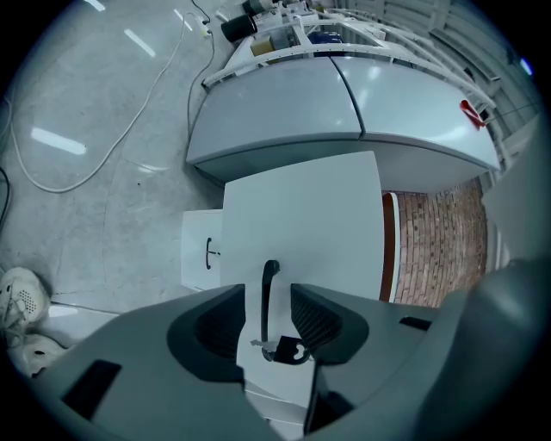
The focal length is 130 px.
Which has the lower depth value, the point at 184,180 or the point at 205,154?
The point at 205,154.
what's the real distance the point at 319,155 to the point at 218,183
Answer in centimetres. Round it.
58 cm.
For the point at 275,140 and the point at 319,155, which is farther from the camera?
The point at 319,155.
Range to the point at 268,102 in centimetres? Round it.
38 cm.
Camera distance of the point at 218,183 in centimetres? Round it.
73 cm.
